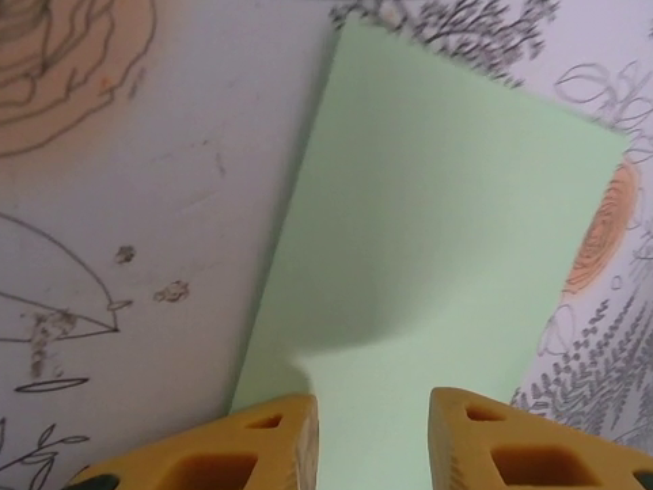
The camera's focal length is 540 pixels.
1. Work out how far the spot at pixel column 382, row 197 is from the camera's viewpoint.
~3.5 in
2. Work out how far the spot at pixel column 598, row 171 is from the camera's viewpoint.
~5.1 in
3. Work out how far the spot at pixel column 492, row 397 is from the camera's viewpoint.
~5.8 in
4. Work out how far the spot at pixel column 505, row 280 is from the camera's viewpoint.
~4.9 in
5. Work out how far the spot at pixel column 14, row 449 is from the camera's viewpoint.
~2.8 in
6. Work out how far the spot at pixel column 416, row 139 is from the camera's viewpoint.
~3.4 in
